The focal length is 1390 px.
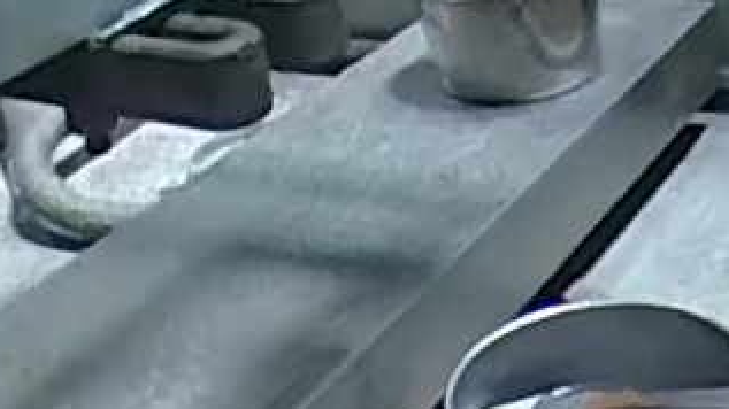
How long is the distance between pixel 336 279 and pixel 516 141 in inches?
8.88

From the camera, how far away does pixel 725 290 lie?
100.6 cm

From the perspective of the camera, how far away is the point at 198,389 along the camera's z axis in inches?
29.69

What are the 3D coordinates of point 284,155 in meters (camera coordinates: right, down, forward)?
(-0.058, -0.036, 1.013)

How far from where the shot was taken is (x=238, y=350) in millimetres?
785

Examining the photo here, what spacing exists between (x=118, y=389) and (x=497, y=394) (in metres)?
0.202

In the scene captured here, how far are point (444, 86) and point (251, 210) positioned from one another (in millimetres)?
222

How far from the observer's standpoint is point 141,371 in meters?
0.763

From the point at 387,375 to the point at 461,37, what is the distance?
0.345m

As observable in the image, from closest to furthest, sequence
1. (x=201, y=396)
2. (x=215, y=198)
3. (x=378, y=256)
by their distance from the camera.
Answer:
1. (x=201, y=396)
2. (x=378, y=256)
3. (x=215, y=198)

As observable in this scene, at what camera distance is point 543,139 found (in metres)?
1.009

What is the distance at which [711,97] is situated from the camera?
47.36 inches

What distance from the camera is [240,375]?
769 millimetres

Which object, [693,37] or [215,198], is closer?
[215,198]

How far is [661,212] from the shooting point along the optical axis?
43.73 inches

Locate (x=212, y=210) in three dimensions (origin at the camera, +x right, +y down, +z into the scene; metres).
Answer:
(-0.102, 0.004, 0.951)

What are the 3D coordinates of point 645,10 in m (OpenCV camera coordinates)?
(0.234, -0.162, 1.151)

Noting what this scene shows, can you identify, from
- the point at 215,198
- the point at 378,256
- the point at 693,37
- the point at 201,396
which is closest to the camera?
the point at 201,396

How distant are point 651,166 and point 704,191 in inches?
1.98

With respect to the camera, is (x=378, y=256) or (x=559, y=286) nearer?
(x=378, y=256)

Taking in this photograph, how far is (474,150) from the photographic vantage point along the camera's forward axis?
99.4cm

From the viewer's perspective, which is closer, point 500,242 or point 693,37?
point 500,242

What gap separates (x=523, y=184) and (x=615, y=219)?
179mm
